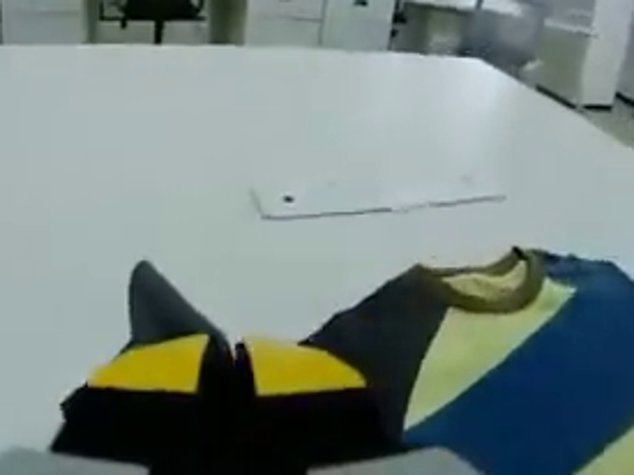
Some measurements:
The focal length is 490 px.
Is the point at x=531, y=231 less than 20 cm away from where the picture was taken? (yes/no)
No.
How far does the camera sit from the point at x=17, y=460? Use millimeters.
The point at x=17, y=460 sits about 64 mm away.
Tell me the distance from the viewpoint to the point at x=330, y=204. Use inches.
The depth is 18.9 in.
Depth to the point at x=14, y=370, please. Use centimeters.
Maybe 25.0 cm.
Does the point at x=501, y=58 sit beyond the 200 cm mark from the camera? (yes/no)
Yes.
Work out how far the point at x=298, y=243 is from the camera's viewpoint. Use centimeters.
Its depth is about 42.1 cm.
